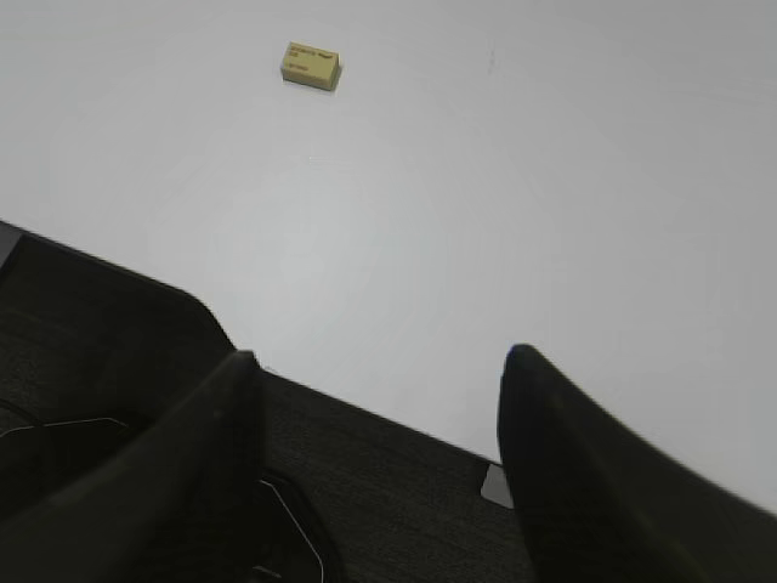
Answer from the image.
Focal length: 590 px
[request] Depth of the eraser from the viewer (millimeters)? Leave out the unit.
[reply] 362
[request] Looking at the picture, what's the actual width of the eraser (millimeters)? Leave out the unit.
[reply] 22
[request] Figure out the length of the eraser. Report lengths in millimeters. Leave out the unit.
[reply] 34
